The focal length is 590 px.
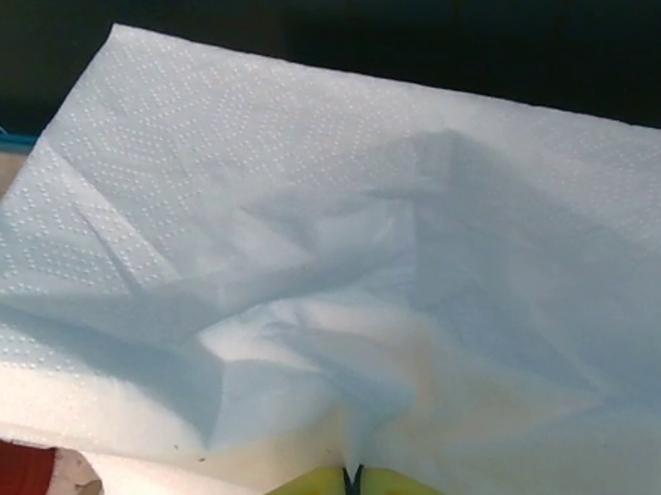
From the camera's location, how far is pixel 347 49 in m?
0.24

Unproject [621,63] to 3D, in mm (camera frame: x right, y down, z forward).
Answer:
(108, -68, 216)

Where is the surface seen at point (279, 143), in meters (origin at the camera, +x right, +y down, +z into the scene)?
(-0.014, -0.027, 0.157)

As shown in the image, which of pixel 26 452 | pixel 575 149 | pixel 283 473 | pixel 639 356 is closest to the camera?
pixel 283 473

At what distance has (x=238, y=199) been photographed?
0.486 ft

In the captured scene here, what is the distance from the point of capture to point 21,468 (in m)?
0.25

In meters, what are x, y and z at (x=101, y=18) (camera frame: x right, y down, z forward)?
(-0.098, -0.098, 0.258)

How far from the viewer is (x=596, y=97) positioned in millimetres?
233

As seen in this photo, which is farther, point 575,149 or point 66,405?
point 575,149

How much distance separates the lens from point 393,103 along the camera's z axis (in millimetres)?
167

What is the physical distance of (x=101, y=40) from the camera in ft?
0.89

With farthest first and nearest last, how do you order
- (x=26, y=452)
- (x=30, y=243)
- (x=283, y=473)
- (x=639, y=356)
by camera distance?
(x=26, y=452)
(x=639, y=356)
(x=30, y=243)
(x=283, y=473)

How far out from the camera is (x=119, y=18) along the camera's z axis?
10.04 inches

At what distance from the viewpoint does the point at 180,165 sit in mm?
148

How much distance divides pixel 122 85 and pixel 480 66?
0.463ft

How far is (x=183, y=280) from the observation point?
0.434ft

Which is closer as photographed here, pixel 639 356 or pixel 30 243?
pixel 30 243

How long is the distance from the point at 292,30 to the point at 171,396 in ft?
0.57

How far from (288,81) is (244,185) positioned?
36 millimetres

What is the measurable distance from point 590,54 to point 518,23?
0.03 meters

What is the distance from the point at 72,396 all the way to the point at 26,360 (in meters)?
0.01

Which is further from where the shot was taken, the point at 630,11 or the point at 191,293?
the point at 630,11

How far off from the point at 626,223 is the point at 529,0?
0.09 metres
